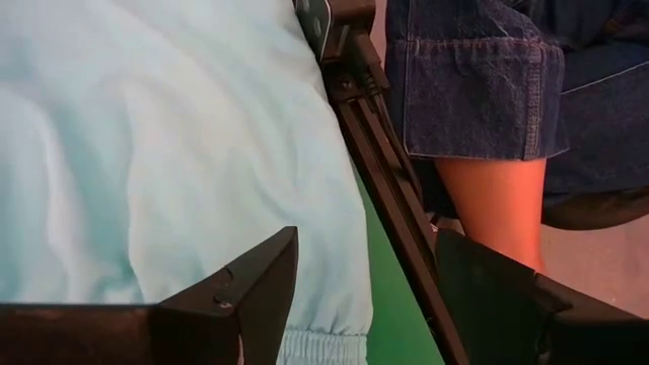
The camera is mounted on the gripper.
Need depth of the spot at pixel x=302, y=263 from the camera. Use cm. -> Approx. 16.6 centimetres
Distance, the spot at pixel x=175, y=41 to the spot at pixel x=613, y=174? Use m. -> Approx. 0.514 metres
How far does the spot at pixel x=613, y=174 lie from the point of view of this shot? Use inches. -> Approx. 16.4 inches
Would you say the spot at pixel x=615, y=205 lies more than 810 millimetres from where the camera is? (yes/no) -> No
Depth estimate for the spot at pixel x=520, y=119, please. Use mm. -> Approx. 298 millimetres
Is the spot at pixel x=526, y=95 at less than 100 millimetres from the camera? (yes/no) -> No
